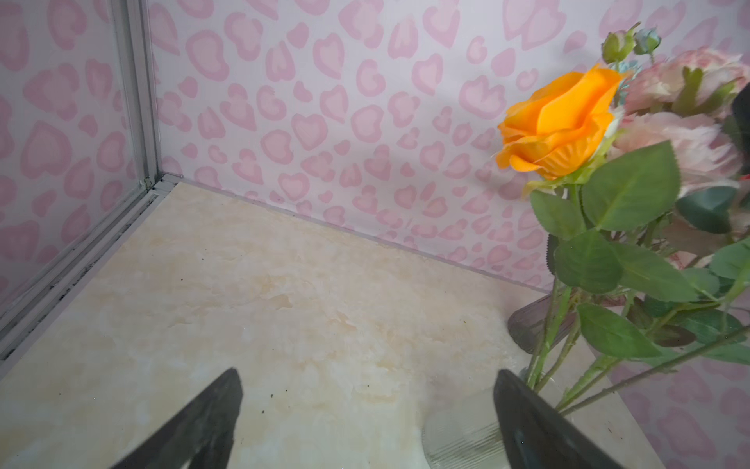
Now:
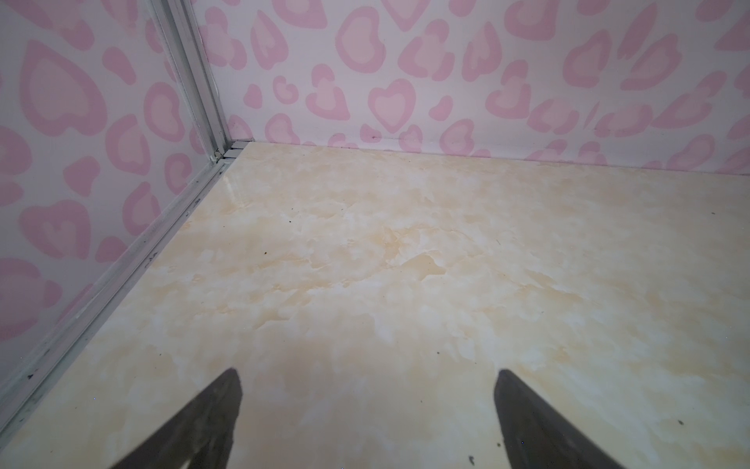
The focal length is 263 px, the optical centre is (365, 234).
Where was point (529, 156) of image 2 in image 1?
[376, 235]
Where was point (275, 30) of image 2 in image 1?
[218, 120]
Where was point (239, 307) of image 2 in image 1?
[159, 313]
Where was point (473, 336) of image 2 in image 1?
[294, 342]
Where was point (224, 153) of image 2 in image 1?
[154, 183]
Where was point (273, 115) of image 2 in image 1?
[203, 166]
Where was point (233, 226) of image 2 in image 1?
[159, 255]
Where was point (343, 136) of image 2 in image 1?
[256, 193]
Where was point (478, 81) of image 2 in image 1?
[348, 189]
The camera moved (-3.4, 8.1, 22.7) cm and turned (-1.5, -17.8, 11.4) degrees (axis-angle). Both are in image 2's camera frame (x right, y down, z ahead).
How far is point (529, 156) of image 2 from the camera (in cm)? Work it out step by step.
Match in image 1: (376, 235)
Lens distortion: small
Corrected for the turn = (376, 235) rotated by (1.5, 17.8, -11.4) degrees = (460, 217)
Parallax in x = 460 - 529 = -69 px
Pixels from centre = 460 - 365 = 95 px
Depth = (focal length * move right - pixels from centre * move ahead) / parallax = (263 * (-3.4) - 95 * 22.7) / (-69) = (-894.2 - 2156.5) / (-69) = -3050.7 / (-69) = 44.2 cm
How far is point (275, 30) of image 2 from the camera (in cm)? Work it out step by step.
Match in image 1: (218, 120)
Lens distortion: small, but non-square pixels can throw off triangulation
Depth by eye ~ 36.2 cm
